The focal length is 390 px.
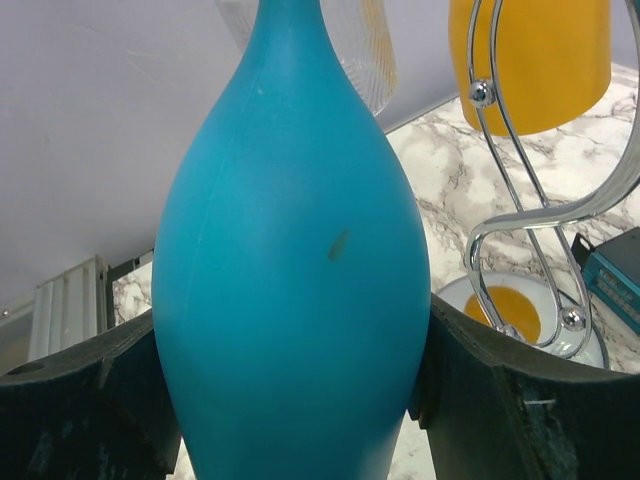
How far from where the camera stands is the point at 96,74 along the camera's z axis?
1.341ft

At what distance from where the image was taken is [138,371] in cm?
8.8

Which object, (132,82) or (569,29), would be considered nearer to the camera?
(569,29)

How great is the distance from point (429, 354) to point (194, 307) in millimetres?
69

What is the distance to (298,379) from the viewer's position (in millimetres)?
73

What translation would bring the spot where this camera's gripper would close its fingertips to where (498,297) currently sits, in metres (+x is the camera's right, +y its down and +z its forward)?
(0.160, 0.028, 0.193)

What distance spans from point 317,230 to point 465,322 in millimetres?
55

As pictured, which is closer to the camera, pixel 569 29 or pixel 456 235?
pixel 569 29

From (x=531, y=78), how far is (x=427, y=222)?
9.22 inches

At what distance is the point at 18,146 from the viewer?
1.387 feet

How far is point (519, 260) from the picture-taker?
0.371 m

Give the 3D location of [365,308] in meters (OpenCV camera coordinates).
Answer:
(0.008, 0.012, 0.075)

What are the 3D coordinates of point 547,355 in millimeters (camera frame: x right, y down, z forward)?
(46, 23, 80)

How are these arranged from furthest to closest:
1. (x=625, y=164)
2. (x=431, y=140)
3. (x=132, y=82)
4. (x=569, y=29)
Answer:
(x=431, y=140)
(x=132, y=82)
(x=569, y=29)
(x=625, y=164)

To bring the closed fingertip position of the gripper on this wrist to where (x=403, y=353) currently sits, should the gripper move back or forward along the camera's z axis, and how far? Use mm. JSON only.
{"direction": "back", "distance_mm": 65}

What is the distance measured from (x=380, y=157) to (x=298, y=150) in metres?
0.018

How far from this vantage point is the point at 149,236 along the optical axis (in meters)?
0.560

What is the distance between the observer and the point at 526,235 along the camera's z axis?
15.14 inches

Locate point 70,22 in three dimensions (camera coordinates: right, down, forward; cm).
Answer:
(-24.4, -21.3, 37.3)

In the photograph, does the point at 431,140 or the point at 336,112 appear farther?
the point at 431,140

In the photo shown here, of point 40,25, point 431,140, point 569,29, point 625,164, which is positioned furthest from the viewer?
point 431,140

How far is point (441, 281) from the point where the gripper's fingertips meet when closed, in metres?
0.261

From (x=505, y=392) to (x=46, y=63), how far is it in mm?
489

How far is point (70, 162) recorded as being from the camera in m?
0.455

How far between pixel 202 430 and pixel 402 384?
4.4 cm

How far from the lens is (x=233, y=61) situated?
1.492 ft

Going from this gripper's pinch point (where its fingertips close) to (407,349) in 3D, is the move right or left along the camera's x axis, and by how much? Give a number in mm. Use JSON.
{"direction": "right", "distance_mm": 24}
